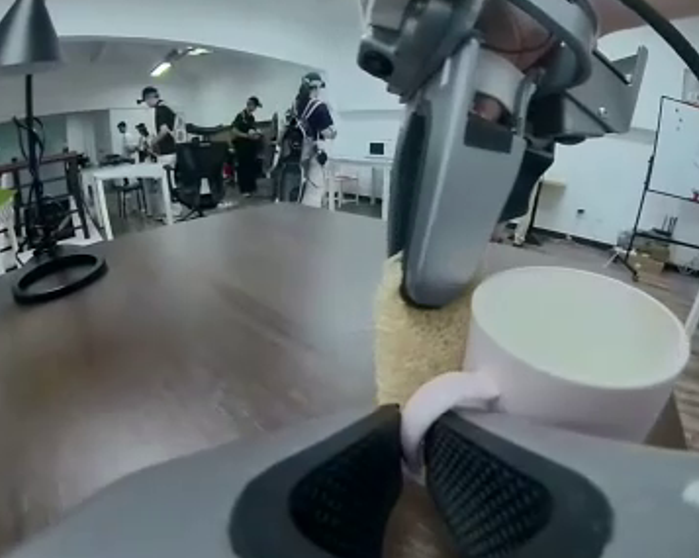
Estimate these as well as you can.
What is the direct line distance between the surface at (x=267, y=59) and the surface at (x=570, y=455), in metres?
4.8 m.
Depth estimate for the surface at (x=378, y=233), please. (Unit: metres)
0.5 m.
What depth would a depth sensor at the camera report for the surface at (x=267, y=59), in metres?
3.6 m.
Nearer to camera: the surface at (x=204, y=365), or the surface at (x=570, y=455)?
The surface at (x=570, y=455).
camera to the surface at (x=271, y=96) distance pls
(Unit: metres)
4.1 m.
